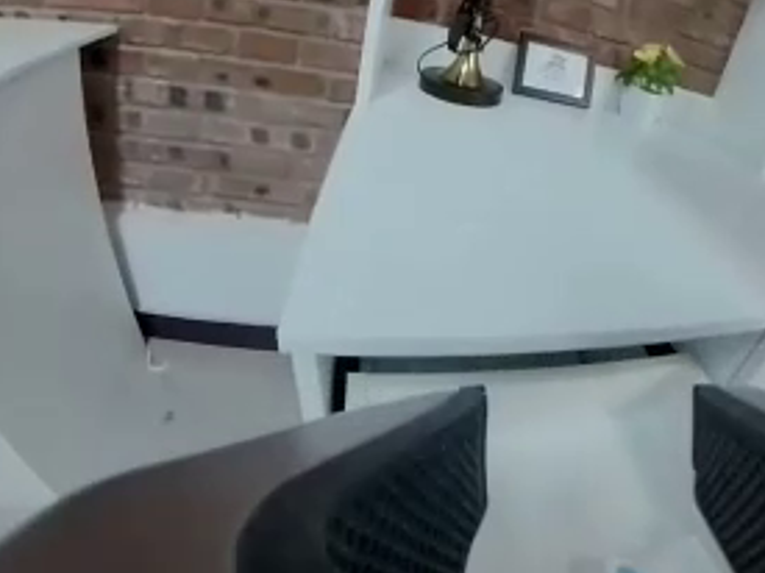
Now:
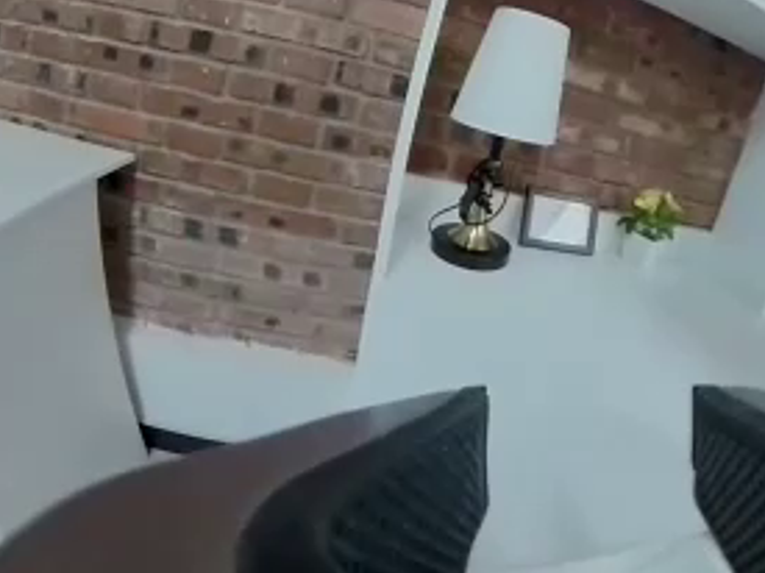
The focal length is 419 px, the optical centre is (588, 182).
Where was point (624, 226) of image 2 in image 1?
[622, 80]
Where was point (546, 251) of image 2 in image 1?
[541, 101]
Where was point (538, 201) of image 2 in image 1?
[532, 49]
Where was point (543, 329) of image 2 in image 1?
[535, 153]
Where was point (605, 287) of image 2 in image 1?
[601, 145]
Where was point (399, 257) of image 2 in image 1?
[383, 92]
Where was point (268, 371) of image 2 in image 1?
[262, 244]
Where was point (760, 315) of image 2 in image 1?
[760, 176]
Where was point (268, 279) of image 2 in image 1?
[256, 144]
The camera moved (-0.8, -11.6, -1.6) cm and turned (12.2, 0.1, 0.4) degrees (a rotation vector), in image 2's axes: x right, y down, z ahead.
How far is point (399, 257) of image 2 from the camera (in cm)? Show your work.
Match in image 1: (383, 92)
Lens distortion: too large to triangulate
Depth ≈ 57.6 cm
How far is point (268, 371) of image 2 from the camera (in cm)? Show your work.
Match in image 1: (262, 244)
Lens distortion: too large to triangulate
Depth ≈ 75.6 cm
